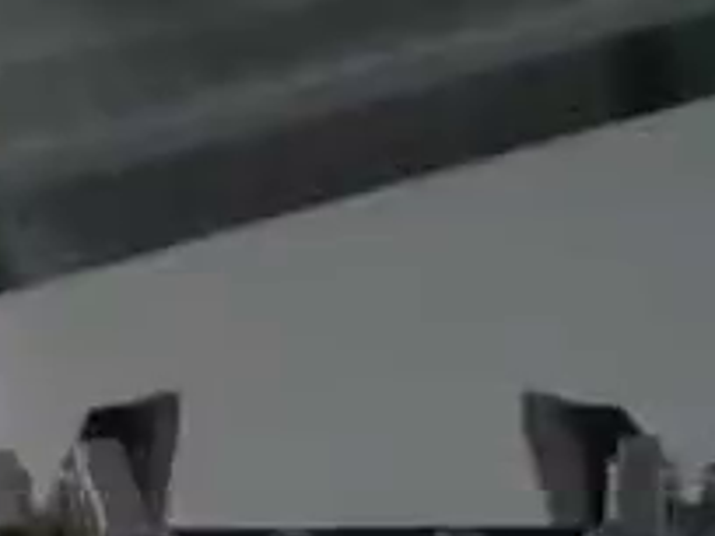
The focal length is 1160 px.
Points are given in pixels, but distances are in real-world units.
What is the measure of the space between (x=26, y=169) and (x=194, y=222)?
0.446 meters

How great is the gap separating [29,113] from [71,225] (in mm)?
286

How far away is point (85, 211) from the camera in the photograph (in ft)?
4.738

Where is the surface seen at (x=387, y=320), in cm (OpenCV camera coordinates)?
(1.1, 2.0, 46.9)

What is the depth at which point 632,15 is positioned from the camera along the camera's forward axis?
3.958 ft

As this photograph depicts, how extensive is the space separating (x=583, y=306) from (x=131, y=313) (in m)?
0.199

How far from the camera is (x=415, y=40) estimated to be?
1.191 meters

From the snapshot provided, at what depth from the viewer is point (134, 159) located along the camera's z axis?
1084mm

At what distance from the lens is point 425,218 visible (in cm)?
56.0

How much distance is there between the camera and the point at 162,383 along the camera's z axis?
1.475 ft

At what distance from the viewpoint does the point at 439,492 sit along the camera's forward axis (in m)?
0.357

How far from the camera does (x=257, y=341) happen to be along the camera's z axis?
18.58 inches

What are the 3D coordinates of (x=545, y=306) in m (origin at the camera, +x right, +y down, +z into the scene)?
(0.072, 0.014, 0.456)

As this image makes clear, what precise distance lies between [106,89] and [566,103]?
0.672 metres

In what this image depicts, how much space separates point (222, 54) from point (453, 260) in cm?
82.8

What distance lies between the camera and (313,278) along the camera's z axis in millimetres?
517

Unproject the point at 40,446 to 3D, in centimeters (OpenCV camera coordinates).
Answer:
(-11.5, 6.4, 41.9)
